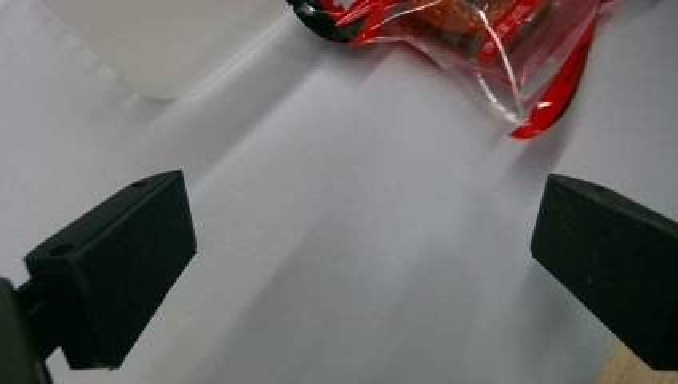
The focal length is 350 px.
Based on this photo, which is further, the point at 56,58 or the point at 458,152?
the point at 56,58

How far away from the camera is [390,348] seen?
4.33 inches

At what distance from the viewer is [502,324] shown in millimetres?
108

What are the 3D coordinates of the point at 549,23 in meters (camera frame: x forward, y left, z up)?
(0.136, -0.083, 0.067)

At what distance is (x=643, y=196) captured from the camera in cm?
11.9

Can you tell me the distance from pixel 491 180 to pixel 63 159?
0.650ft

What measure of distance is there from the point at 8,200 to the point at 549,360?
23.3 cm

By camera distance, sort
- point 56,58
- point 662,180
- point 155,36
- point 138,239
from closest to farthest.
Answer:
1. point 138,239
2. point 662,180
3. point 155,36
4. point 56,58

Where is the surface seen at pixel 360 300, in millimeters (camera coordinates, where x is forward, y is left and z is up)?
(118, -7, -37)

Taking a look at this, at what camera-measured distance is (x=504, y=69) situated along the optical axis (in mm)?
139

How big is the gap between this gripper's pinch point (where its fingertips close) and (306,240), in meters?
0.034

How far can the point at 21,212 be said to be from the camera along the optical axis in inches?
6.29

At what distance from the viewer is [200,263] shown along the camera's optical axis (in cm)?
13.4

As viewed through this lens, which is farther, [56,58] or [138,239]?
[56,58]

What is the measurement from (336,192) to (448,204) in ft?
0.140

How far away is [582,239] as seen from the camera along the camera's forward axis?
7.1cm

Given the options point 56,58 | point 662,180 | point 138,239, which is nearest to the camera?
point 138,239

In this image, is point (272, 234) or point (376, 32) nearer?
point (272, 234)

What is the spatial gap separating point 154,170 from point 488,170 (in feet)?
0.471

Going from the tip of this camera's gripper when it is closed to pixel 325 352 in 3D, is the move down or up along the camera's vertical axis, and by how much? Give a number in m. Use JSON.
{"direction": "down", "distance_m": 0.050}

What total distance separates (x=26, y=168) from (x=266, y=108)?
0.409ft

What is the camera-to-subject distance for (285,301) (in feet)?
0.401

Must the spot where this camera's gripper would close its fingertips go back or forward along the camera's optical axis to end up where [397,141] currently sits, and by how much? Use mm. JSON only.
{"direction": "forward", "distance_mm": 32}

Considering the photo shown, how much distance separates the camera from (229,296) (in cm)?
12.6

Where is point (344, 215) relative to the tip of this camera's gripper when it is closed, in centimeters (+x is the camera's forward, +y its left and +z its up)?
(2.1, 0.8, -0.7)

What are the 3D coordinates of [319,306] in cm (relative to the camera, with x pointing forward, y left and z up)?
(12.0, 0.7, -3.9)

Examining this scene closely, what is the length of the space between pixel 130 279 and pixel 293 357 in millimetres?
64
